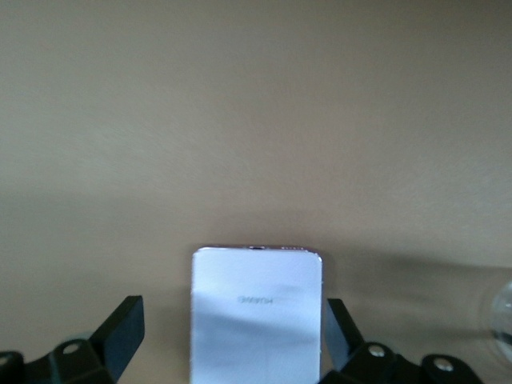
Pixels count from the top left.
the phone depth value - 18 centimetres
the phone left-right offset - Right by 1 centimetre
